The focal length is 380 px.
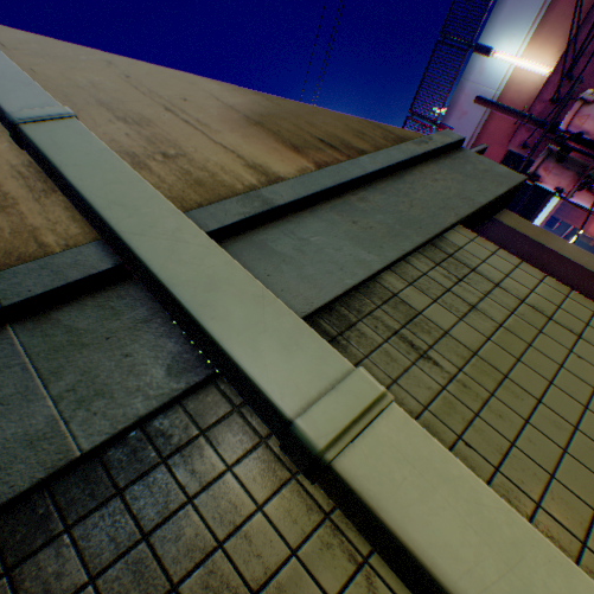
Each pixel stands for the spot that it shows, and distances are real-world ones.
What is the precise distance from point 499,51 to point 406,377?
576 inches

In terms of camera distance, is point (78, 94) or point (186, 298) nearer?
point (186, 298)

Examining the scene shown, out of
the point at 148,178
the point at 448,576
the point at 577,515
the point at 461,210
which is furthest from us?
the point at 461,210

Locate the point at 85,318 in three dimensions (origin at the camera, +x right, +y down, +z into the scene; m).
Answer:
(-0.78, 0.08, 1.33)

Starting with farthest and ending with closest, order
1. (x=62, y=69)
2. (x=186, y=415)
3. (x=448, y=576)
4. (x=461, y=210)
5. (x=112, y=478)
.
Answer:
(x=62, y=69) > (x=461, y=210) > (x=186, y=415) > (x=112, y=478) > (x=448, y=576)

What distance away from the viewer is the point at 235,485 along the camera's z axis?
3.58 ft

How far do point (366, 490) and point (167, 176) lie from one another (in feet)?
6.44

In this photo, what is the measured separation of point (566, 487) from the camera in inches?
52.7

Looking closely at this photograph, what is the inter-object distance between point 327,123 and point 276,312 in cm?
256

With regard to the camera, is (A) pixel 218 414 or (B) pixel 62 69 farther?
(B) pixel 62 69

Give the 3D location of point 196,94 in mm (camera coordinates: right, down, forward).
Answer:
(-876, -1749, 3195)

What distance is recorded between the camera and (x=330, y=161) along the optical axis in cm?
276

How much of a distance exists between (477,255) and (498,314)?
1.55 ft

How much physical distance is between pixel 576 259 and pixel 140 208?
298 cm

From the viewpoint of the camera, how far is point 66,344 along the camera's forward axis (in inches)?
48.7

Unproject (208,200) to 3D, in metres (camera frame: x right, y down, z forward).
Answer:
(-0.50, -0.54, 2.09)

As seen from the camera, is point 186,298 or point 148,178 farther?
point 148,178

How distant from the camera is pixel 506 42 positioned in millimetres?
12133

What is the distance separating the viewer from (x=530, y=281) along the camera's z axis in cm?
218

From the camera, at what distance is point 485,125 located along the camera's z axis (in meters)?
13.4

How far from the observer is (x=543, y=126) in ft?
32.0

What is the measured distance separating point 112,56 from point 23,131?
2331mm

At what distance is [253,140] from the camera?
276 centimetres
